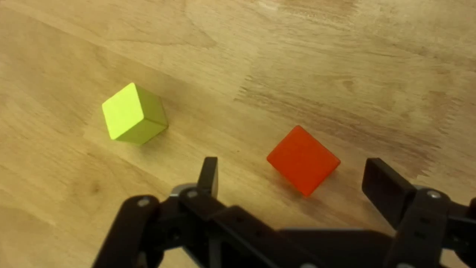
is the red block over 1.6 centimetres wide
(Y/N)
Y.
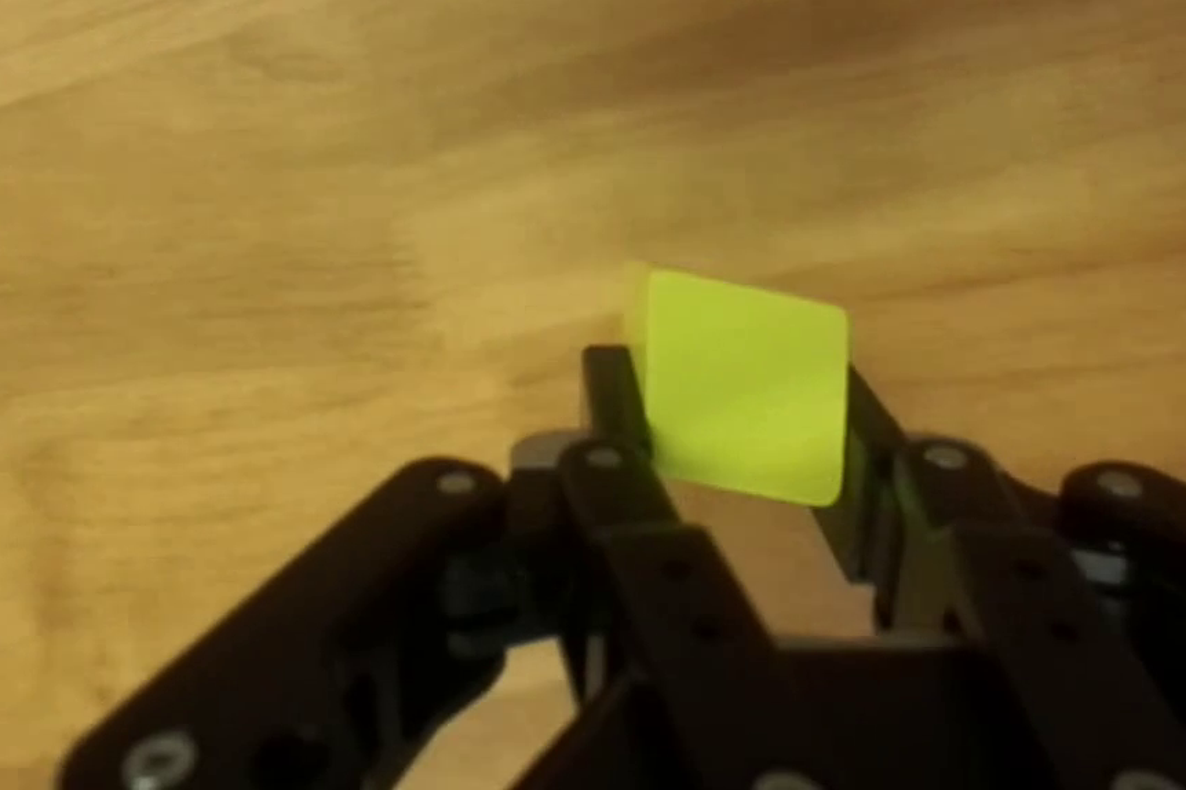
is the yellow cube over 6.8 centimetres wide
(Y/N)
N.
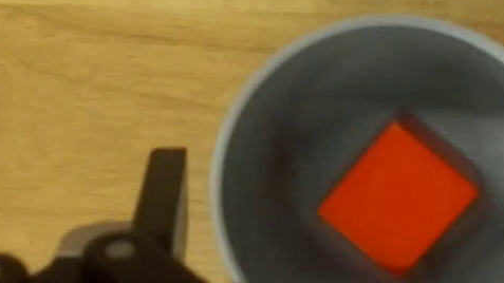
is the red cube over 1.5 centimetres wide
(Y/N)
Y.
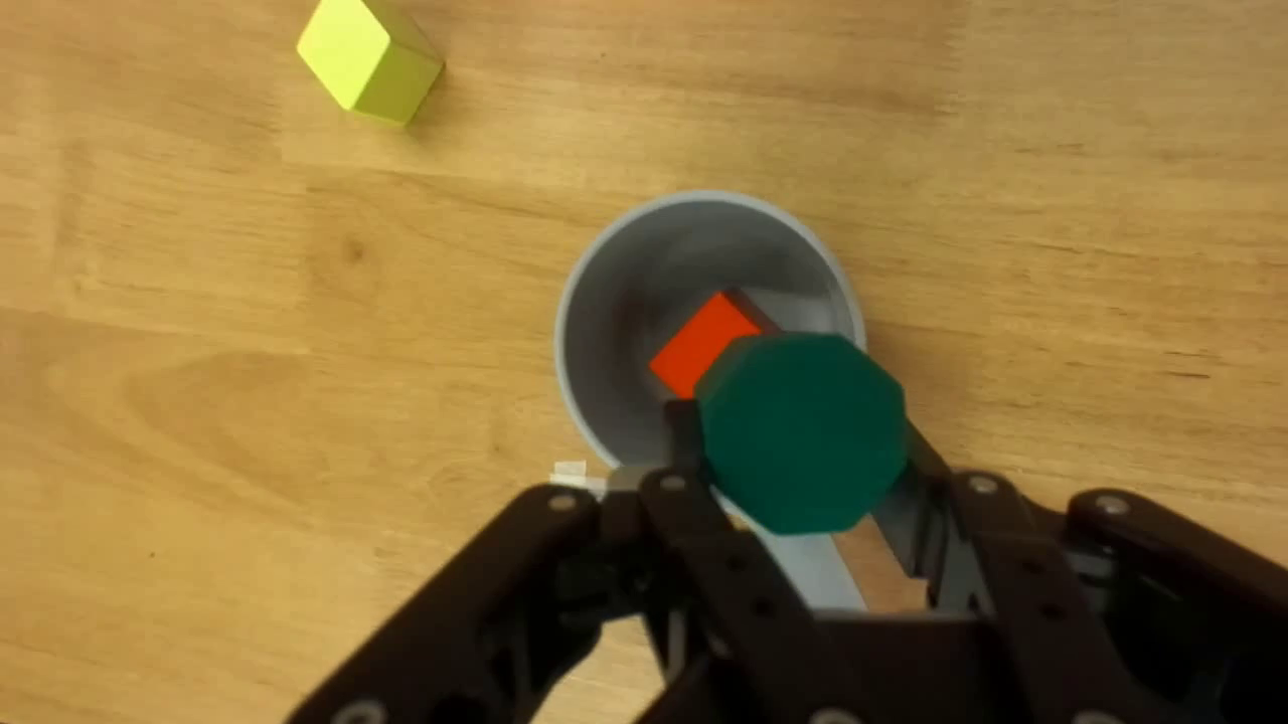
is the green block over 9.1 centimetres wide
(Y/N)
N.
